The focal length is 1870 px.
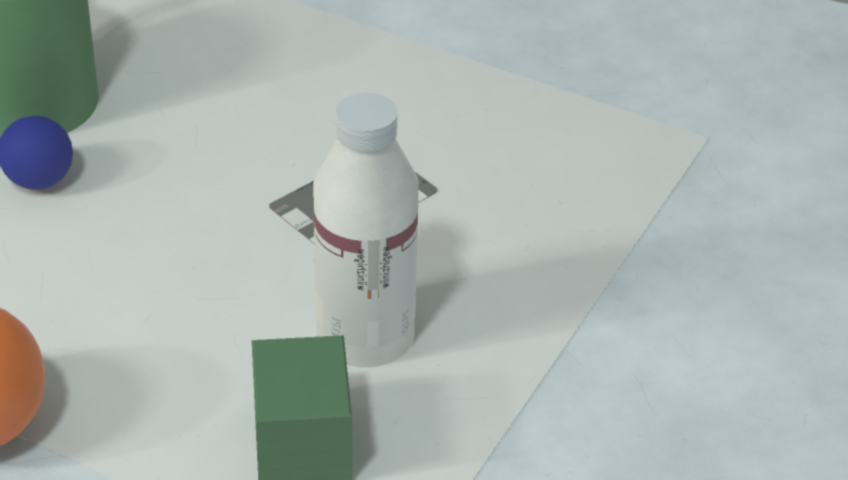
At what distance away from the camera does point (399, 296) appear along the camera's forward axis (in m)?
0.961

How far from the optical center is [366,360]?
0.982 m

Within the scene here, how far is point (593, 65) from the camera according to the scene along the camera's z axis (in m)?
1.196

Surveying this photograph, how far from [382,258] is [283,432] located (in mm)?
103

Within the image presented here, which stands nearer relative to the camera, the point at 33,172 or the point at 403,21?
the point at 33,172

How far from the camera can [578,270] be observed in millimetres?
1047

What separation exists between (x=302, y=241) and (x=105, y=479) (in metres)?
0.200

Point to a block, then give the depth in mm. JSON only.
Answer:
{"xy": [302, 408], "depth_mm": 895}

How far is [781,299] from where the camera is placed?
1.034m

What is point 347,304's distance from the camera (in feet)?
3.141

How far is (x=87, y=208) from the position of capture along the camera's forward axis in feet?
3.532

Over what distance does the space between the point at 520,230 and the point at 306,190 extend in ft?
0.419

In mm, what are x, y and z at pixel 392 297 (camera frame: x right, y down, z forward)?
(-16, 29, 958)

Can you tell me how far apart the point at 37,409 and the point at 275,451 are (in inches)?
5.40

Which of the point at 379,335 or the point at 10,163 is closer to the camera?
the point at 379,335

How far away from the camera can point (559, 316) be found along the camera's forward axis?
1019mm

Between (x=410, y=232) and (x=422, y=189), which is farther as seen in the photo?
(x=422, y=189)

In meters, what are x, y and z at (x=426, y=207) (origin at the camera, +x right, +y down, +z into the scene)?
(0.001, -0.019, 1.085)
